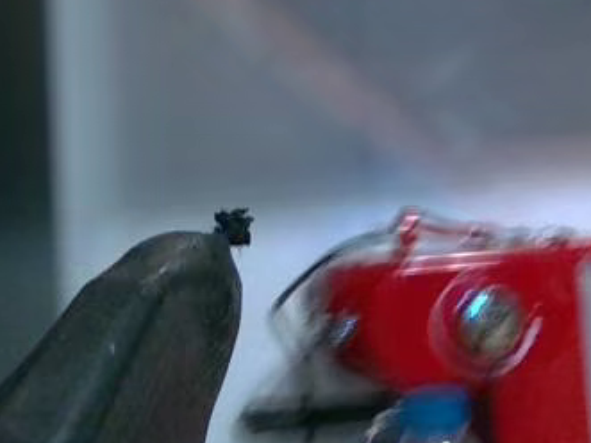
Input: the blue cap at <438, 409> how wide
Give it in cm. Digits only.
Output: 2.1
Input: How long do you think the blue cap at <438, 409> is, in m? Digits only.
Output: 0.032
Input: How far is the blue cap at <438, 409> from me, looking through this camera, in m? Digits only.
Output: 0.324
